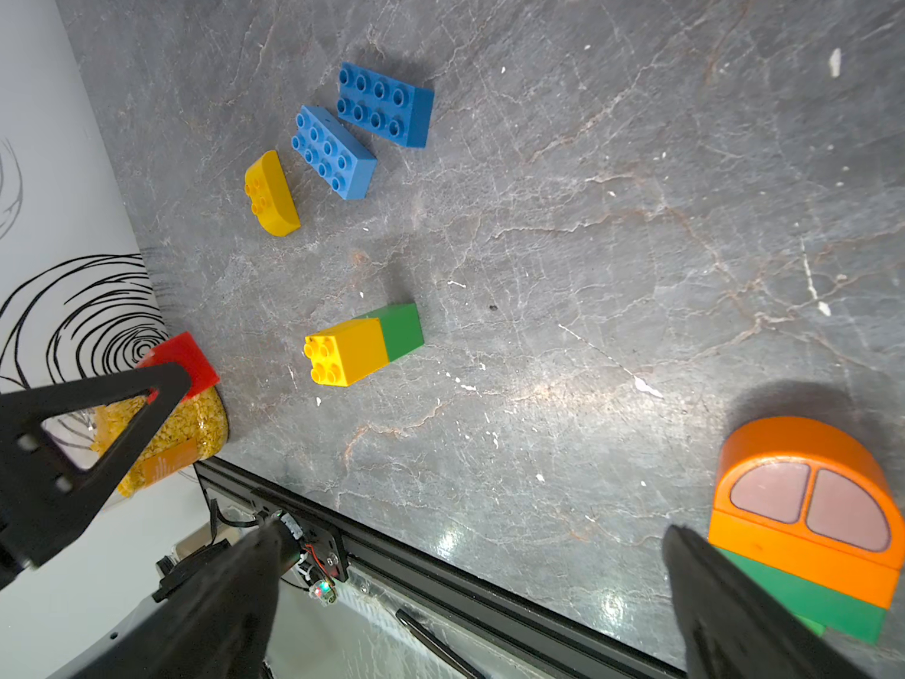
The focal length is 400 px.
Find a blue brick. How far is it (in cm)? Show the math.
Location: (328, 148)
Edges: (297, 116), (367, 186)
Size in pixels = sqrt((367 - 297)**2 + (186 - 116)**2) = 99 px
True size ~ 7.0 cm
Depth = focal length * true size / size in pixels = 400 * 7.0 / 99 = 28.3 cm
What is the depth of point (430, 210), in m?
0.273
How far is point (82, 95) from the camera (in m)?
0.538
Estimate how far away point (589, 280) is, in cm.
22.5
